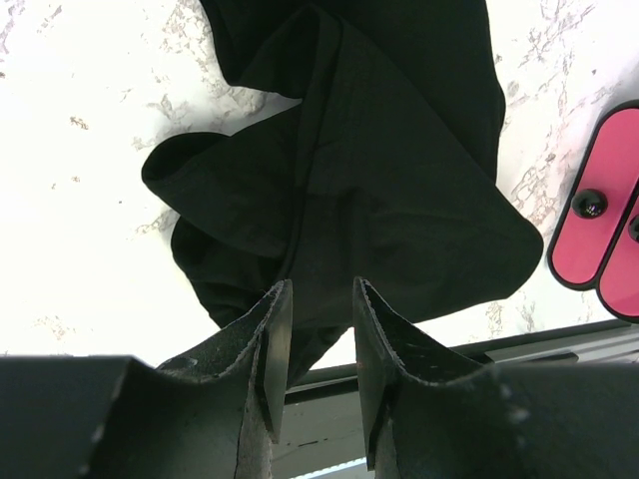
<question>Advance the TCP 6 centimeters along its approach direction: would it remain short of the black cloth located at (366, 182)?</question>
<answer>yep</answer>
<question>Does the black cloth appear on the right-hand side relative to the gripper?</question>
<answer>yep</answer>
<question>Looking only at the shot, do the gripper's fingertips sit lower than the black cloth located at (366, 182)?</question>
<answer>yep</answer>
